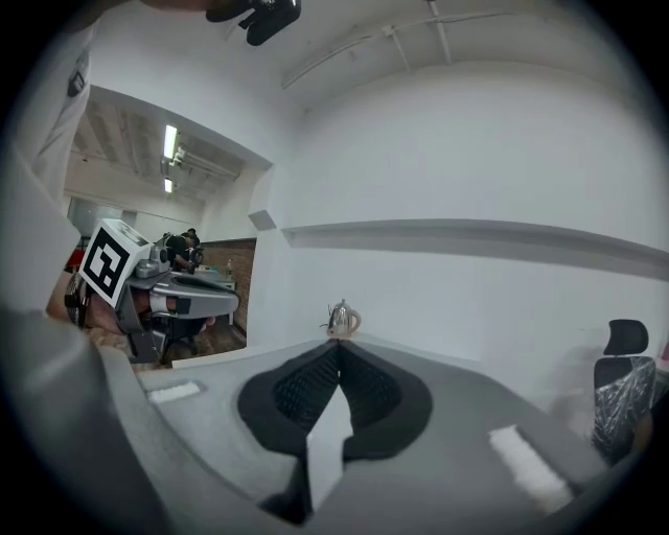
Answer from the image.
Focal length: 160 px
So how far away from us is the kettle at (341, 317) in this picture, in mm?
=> 877 millimeters from the camera.
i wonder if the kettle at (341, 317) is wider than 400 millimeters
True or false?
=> False.
